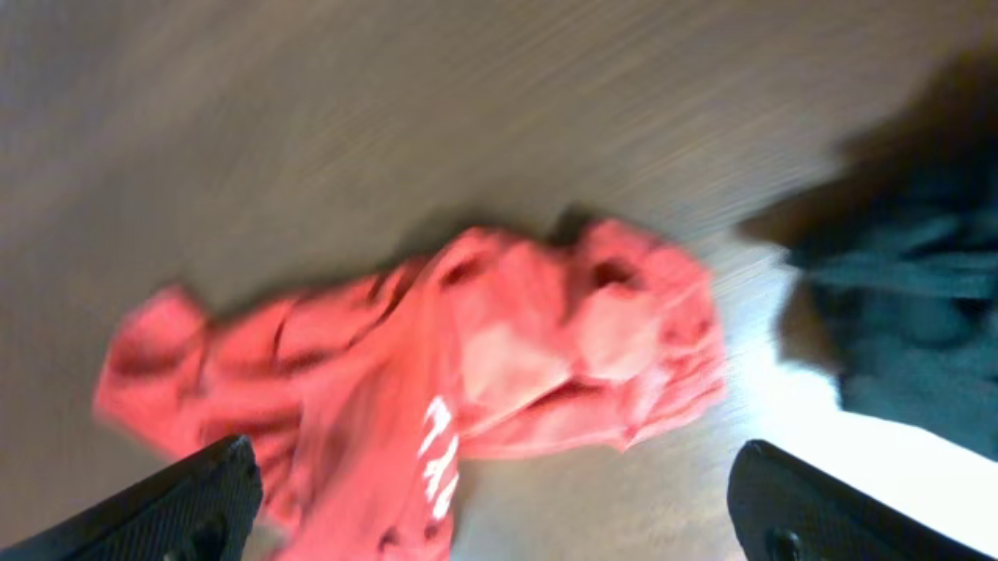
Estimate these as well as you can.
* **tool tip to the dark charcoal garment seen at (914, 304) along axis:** 8 inches
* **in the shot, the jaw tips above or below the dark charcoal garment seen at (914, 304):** below
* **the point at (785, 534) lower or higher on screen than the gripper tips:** lower
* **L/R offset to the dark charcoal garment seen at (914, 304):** 10 inches to the right
